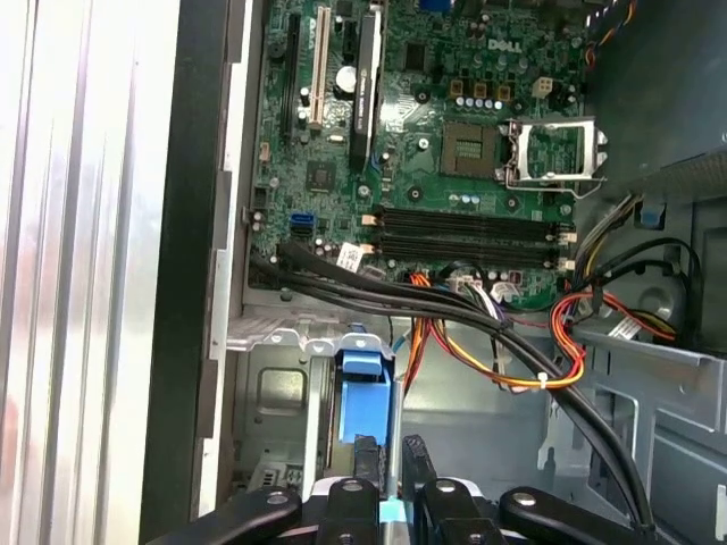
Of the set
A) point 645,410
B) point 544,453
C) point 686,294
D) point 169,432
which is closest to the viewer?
point 169,432

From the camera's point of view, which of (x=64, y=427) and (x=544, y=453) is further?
(x=64, y=427)

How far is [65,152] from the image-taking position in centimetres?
33.6

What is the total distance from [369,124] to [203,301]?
0.498 ft

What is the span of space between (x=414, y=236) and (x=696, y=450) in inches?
8.11

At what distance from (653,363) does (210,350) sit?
237 mm

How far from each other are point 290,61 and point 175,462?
0.28 meters

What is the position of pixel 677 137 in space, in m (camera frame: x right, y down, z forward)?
(0.180, -0.080, 0.254)

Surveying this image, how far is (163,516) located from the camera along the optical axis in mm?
172

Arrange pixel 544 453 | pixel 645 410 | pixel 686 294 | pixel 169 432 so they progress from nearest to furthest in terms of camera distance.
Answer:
1. pixel 169 432
2. pixel 645 410
3. pixel 544 453
4. pixel 686 294

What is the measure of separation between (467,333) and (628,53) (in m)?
0.23

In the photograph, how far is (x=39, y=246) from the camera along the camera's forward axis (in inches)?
13.14

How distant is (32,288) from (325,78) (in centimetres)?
26.9

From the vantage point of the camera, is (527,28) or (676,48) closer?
(676,48)

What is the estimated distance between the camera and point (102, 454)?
337mm

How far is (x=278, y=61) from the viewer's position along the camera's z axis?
1.081 feet

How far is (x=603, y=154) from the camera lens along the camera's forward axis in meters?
0.32

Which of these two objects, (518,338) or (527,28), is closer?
(518,338)

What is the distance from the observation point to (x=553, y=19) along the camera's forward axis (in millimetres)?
345

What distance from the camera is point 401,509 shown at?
0.618 feet

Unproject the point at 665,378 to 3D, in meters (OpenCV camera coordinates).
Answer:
(0.164, 0.055, 0.242)

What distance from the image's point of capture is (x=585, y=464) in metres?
0.30

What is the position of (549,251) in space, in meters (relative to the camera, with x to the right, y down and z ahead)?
(0.141, -0.019, 0.339)
